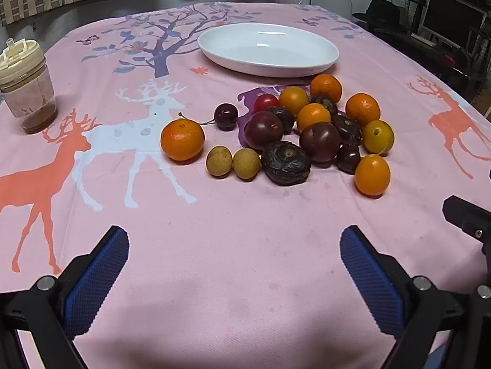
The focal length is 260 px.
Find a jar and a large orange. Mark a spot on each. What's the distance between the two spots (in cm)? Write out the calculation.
Jar: pixel (20, 72), depth ≈ 23.4 cm
Large orange: pixel (182, 139), depth ≈ 23.9 cm
Gap in the image plane ≈ 24.1 cm
Depth gap = 23.9 - 23.4 = 0.5 cm
Total distance = √(gap in the image plane² + depth gap²) = √(24.1² + 0.5²) = 24.1 cm
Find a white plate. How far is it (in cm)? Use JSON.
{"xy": [254, 49], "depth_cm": 47.6}
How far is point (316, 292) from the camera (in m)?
0.154
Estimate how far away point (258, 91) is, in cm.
35.6
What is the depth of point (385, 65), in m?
0.449
